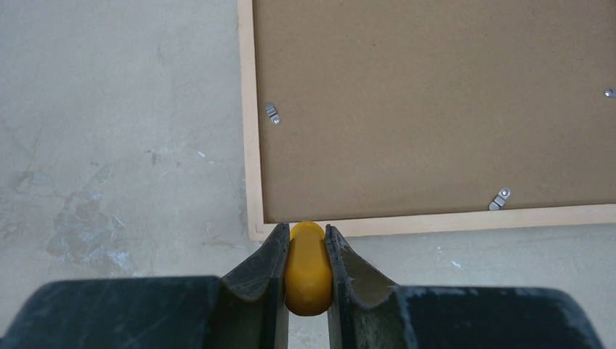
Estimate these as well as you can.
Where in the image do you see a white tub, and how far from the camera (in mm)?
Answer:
I don't see a white tub.
